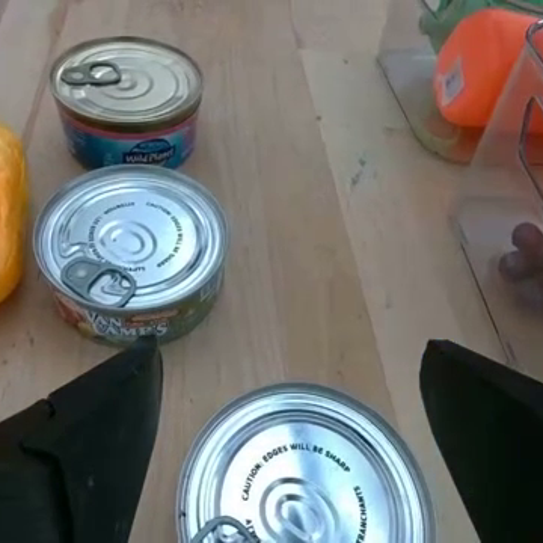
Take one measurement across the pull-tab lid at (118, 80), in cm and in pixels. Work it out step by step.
Physical size: about 8.2 cm
Opposite edges: (52, 80), (201, 80)
Size in the image = 201 - 52 = 149 px
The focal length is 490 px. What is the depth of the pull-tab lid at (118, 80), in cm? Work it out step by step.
Depth = focal length * physical size / size in the image = 490 * 8.2 / 149 = 27.0 cm
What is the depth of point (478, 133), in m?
0.338
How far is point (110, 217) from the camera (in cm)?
22.2
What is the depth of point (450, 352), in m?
0.096
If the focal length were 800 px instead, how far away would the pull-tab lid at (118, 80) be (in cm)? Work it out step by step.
Depth = focal length * physical size / size in the image = 800 * 8.2 / 149 = 44.0 cm
